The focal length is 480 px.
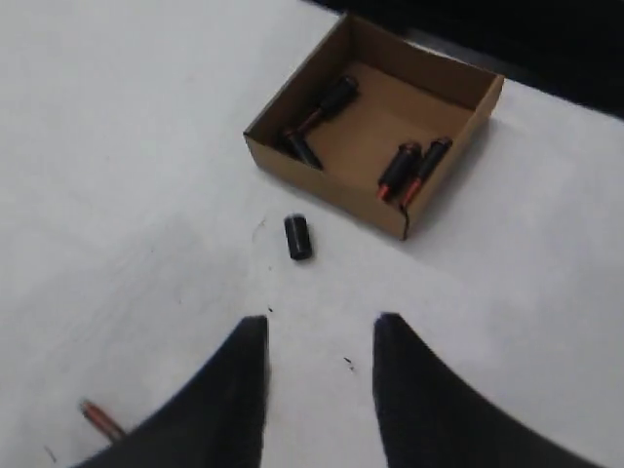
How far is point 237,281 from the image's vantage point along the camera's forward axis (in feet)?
1.217

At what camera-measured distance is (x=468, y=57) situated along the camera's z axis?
0.442 metres

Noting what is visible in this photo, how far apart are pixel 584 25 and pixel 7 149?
0.547 meters

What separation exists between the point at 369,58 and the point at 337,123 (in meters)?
0.068

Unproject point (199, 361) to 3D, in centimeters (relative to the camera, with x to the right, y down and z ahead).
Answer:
(-8.5, 10.7, 34.8)

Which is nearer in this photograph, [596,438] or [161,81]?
[596,438]

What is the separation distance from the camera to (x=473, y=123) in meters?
0.361

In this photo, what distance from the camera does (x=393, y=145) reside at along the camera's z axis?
1.331ft

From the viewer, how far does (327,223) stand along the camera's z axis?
1.263 ft

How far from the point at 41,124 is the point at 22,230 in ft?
0.338

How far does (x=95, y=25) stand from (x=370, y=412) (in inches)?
17.25

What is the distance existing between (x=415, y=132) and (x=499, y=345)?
182 millimetres

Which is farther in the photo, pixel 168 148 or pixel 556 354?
pixel 168 148

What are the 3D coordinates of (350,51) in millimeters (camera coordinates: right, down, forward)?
(30, -146, 433)

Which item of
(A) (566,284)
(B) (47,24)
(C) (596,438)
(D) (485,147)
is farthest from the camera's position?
(B) (47,24)

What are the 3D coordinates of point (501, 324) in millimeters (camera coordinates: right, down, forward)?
(131, 79, 344)

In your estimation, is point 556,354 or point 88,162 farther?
point 88,162

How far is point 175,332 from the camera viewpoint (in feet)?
1.174

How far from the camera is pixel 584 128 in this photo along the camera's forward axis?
1.333 ft

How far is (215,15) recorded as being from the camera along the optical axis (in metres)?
0.478

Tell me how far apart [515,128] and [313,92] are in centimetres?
17.5

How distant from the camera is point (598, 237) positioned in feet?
1.200

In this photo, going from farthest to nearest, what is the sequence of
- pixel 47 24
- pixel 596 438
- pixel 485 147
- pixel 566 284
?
pixel 47 24
pixel 485 147
pixel 566 284
pixel 596 438
